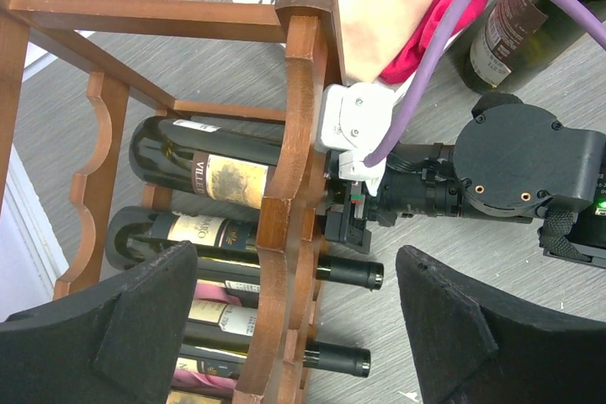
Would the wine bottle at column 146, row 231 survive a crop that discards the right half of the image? yes
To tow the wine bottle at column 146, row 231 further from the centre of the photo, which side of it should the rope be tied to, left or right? left
